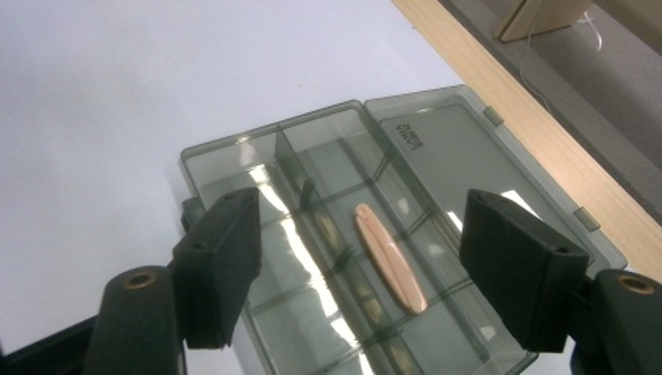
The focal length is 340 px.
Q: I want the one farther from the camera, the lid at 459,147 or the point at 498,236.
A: The lid at 459,147 is deeper.
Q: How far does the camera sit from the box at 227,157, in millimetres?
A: The camera is 225 mm from the box at 227,157.
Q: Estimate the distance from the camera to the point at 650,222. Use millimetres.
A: It's roughly 319 mm from the lens.
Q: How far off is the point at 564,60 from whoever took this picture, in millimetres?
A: The point at 564,60 sits about 1555 mm away.
